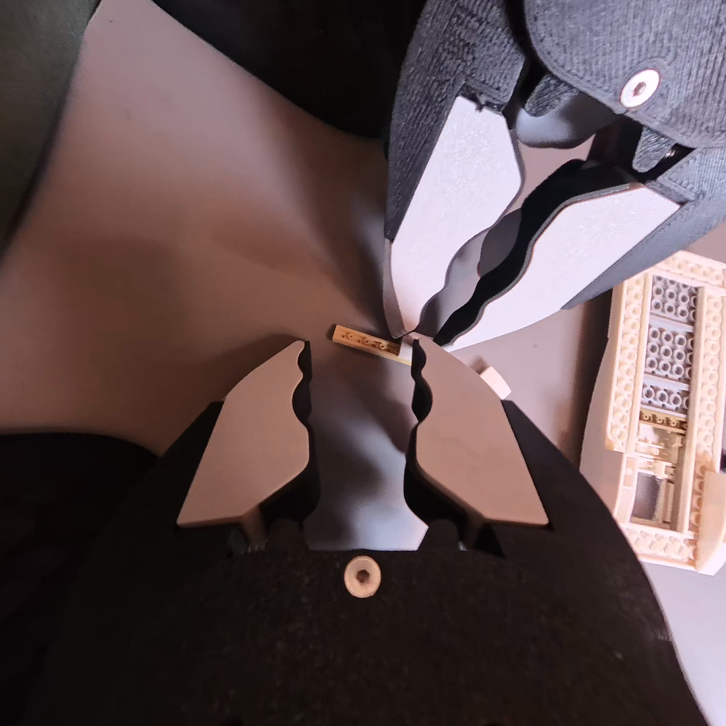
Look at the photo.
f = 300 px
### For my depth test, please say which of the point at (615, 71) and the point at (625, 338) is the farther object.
the point at (625, 338)

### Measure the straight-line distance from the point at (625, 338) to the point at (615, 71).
~13.2 cm

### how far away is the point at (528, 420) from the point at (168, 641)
~8.8 cm

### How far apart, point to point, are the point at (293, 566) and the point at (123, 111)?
~20.9 cm

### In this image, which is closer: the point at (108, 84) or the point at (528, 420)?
the point at (528, 420)

